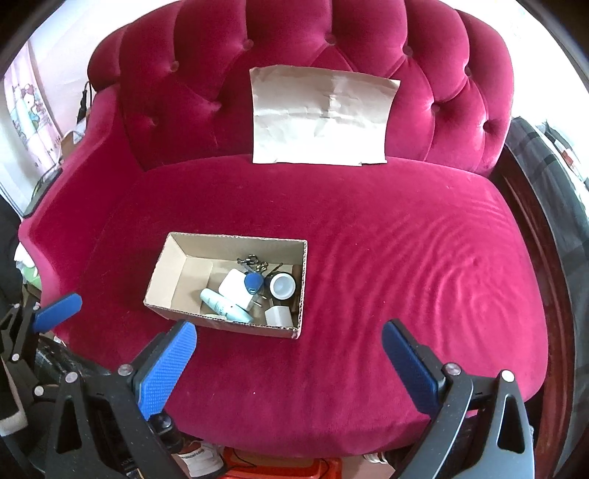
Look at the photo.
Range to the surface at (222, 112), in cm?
Around 44.5cm.
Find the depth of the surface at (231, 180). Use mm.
It's roughly 463mm from the lens.
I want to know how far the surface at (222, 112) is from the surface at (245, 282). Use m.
It's about 0.416m.
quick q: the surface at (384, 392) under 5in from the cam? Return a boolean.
False
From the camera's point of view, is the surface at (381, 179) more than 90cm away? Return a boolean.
False
